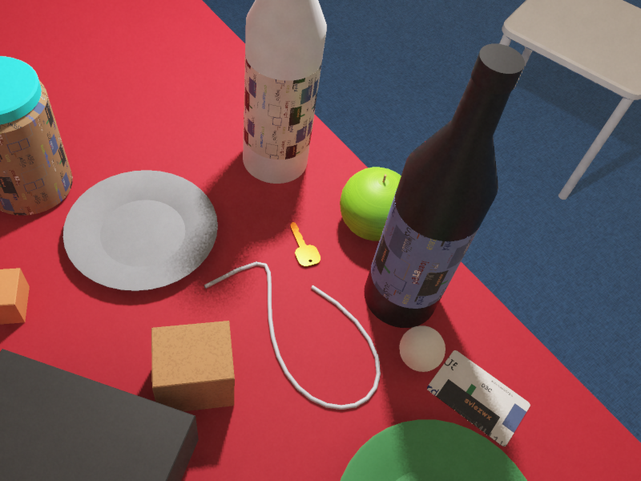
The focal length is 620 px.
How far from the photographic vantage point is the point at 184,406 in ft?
1.769

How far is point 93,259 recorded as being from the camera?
0.616m

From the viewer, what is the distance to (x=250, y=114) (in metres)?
0.647

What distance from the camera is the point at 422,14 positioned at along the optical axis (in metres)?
2.578

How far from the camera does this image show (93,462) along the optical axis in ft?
1.509

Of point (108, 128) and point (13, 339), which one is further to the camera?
point (108, 128)

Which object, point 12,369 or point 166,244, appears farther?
point 166,244

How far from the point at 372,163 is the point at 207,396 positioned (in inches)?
62.68

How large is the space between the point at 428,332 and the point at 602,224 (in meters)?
1.659

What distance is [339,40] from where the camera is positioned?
2.412 m

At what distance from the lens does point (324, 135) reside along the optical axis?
2.523 feet

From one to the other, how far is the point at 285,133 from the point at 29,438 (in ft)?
1.203

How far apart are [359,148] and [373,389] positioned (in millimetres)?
1574

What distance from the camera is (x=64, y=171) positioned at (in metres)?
0.645

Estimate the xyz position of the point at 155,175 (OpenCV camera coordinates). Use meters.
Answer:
(-0.180, -0.072, 0.684)

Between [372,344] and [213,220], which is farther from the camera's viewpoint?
[213,220]

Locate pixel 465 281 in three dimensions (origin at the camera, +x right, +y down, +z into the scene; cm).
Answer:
(15.5, 4.4, 66.6)
